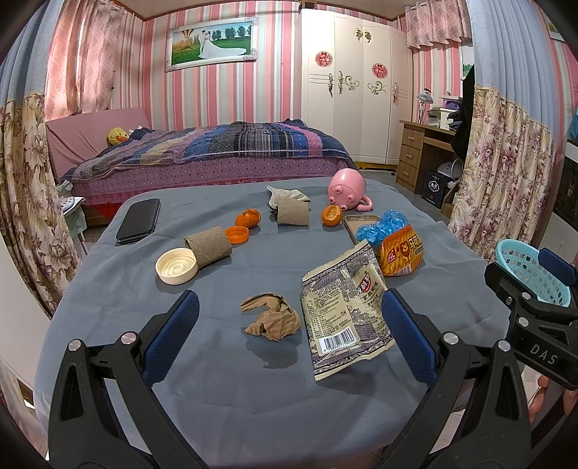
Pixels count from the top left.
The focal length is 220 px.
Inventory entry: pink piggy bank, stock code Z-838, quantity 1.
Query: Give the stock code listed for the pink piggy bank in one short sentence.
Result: The stock code listed is Z-838.
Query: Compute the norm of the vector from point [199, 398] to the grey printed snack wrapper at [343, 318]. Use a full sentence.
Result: A straight line from point [199, 398] to the grey printed snack wrapper at [343, 318] would be 15.1cm long.
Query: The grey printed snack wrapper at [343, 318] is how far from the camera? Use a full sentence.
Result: In this image, the depth of the grey printed snack wrapper at [343, 318] is roughly 19.3cm.
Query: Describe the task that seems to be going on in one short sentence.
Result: A gripper seems to be getting ready to pick up items scattered in front of it.
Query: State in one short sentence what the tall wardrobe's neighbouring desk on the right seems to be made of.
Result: The desk seems to be made of wood.
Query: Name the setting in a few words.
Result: A bedroom with striped walls
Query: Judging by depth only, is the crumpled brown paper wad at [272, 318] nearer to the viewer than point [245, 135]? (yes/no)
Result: Yes
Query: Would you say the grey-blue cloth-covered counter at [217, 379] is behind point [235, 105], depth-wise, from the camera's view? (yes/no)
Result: No
